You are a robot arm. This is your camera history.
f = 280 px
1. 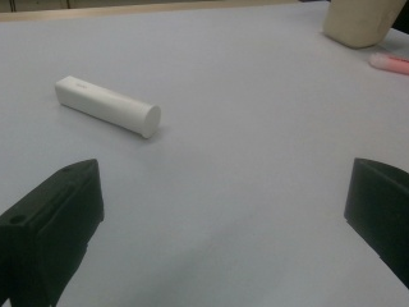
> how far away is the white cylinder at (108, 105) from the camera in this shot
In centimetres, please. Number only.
21.0
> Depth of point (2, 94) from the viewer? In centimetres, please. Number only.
23.0
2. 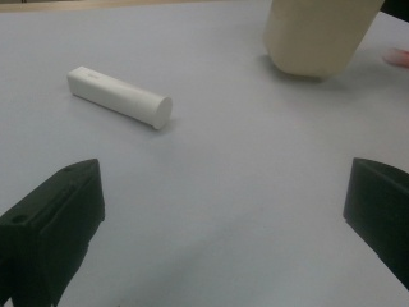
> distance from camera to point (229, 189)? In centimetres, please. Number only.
18.5
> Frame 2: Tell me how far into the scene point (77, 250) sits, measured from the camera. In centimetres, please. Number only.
7.2
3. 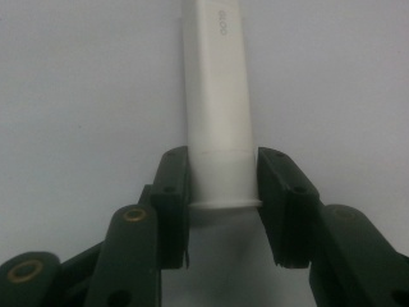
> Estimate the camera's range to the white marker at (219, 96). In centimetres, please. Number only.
8.3
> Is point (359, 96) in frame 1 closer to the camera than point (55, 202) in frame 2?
No
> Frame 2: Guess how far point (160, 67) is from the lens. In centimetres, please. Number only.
28.6
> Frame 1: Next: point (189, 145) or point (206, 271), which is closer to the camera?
point (206, 271)
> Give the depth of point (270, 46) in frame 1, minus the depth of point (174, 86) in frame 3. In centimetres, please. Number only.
27.4
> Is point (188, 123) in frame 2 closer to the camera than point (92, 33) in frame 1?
Yes
